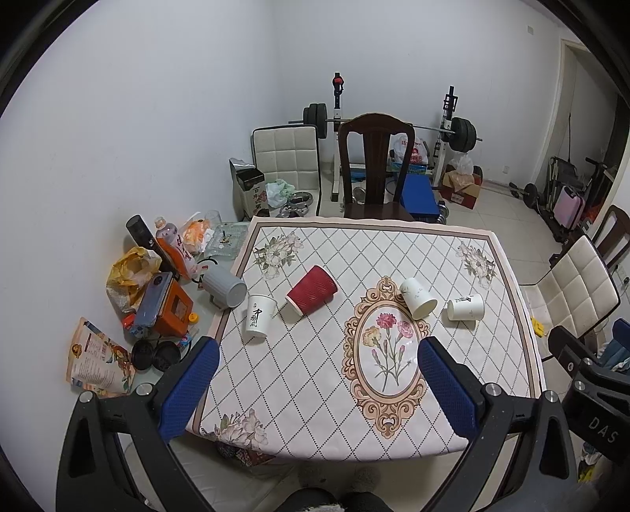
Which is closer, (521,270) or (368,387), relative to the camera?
(368,387)

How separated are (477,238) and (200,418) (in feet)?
3.42

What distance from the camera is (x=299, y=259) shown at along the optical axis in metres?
0.74

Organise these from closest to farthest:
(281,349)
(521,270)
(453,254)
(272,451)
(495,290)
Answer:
1. (272,451)
2. (281,349)
3. (495,290)
4. (453,254)
5. (521,270)

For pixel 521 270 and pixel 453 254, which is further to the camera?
pixel 521 270

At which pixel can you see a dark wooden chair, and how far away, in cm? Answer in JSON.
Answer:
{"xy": [374, 166], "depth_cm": 127.5}

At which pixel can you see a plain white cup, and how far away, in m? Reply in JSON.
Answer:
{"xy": [418, 297], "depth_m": 0.553}

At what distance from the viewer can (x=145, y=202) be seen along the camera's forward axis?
60.7cm

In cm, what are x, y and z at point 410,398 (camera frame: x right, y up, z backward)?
(21.0, -29.5, -45.9)

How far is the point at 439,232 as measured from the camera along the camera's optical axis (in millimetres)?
782

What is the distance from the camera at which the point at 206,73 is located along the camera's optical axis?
0.72 meters

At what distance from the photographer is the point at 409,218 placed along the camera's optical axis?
1.35 m

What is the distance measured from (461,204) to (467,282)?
6.238 ft

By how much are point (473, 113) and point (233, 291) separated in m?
2.68

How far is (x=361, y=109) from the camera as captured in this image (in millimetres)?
1902

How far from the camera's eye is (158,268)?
0.59 m

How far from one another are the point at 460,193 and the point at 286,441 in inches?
96.69

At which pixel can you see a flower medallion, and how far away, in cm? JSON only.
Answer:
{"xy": [388, 351], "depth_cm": 53.9}

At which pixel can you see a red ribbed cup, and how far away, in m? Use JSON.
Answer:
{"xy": [312, 290], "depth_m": 0.584}

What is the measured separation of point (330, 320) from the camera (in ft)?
1.99

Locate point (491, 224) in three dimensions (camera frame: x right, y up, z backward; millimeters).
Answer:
(1717, 420, -1907)

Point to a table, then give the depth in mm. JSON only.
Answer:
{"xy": [394, 425], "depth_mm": 422}

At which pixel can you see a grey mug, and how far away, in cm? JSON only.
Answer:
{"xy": [225, 285], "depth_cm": 59.5}
